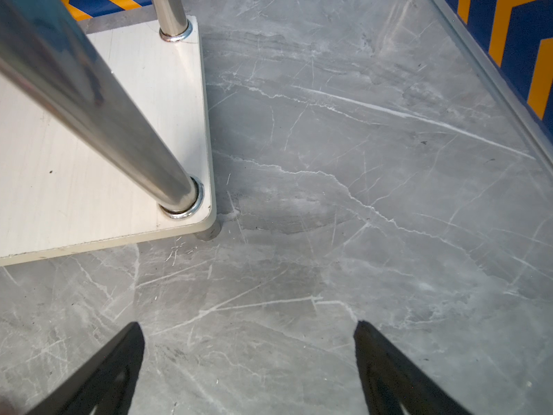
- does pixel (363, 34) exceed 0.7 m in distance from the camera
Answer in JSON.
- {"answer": false}
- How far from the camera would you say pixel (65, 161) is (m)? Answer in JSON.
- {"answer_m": 0.154}
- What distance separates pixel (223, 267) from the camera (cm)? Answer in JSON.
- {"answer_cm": 19.7}
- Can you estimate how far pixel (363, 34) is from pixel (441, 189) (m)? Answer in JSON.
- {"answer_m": 0.199}
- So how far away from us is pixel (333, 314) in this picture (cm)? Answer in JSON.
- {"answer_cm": 18.9}
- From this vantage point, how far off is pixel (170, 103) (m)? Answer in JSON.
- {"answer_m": 0.172}
